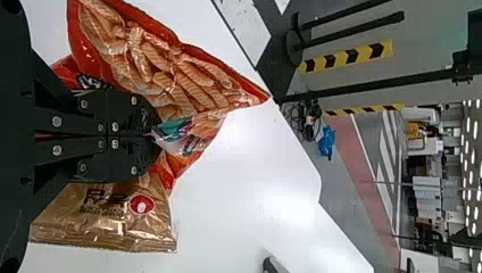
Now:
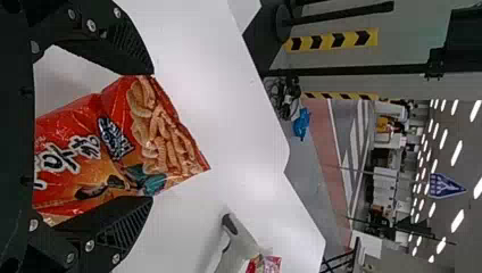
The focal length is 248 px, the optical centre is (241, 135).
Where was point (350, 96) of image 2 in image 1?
[374, 108]
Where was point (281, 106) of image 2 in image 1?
[303, 128]
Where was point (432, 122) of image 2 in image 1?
[469, 120]
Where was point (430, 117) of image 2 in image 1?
[465, 116]
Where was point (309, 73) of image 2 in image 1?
[328, 93]
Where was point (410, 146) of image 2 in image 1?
[449, 149]
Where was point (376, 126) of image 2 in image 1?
[407, 133]
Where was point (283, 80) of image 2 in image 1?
[302, 102]
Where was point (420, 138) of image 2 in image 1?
[458, 139]
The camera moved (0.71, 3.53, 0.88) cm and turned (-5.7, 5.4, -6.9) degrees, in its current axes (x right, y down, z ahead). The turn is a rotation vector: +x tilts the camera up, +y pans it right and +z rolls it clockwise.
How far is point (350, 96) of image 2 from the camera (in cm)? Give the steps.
Same point in image 1: (374, 108)
Lens distortion: small
Corrected for the turn = (374, 108) rotated by (5.7, -5.4, 6.9) degrees = (350, 99)
Parallax in y = 99 − 96 = 3 px, too small to triangulate
Estimated depth ≈ 247.8 cm
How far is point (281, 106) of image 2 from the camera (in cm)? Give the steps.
Same point in image 1: (303, 128)
Lens distortion: small
Corrected for the turn = (303, 128) rotated by (5.7, -5.4, 6.9) degrees = (281, 110)
Parallax in y = 110 − 106 = 4 px, too small to triangulate
Estimated depth ≈ 238.1 cm
